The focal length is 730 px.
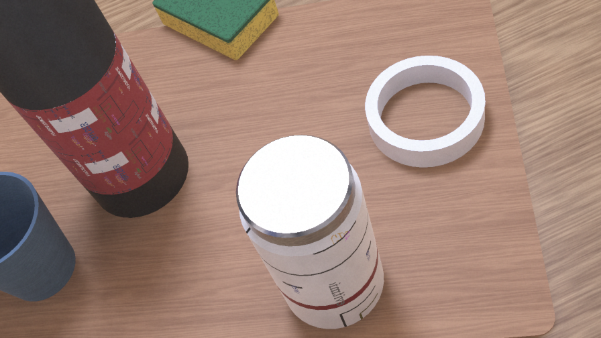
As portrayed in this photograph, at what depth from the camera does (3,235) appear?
604 millimetres

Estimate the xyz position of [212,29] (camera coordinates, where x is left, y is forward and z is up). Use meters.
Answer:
(0.081, 0.676, 0.128)

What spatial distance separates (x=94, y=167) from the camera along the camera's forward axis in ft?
1.819

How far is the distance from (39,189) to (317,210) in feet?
1.128

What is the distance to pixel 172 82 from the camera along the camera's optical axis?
2.278 ft

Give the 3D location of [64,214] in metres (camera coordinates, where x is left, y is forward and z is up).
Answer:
(0.205, 0.639, -0.039)

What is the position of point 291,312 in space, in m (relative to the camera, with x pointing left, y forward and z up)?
(0.007, 0.548, -0.107)

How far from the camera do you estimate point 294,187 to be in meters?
0.428

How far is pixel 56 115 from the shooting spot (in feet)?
1.638

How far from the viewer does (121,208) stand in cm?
61.0

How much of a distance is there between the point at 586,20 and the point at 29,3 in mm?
459

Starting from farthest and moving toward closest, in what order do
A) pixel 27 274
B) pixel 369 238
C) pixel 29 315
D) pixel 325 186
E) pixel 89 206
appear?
1. pixel 89 206
2. pixel 29 315
3. pixel 27 274
4. pixel 369 238
5. pixel 325 186

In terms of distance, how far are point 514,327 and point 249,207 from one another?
0.214 metres

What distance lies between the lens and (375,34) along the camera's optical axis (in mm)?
675

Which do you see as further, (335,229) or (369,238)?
(369,238)

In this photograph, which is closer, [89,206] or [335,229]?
[335,229]

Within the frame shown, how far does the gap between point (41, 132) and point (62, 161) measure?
4.4 cm

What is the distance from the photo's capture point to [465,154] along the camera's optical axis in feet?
1.933

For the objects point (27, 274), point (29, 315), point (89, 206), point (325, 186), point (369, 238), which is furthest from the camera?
point (89, 206)

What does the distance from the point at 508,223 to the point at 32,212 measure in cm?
37.6

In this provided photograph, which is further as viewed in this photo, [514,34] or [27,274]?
[514,34]

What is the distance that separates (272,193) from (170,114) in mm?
274

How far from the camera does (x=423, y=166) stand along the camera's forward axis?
59.0cm
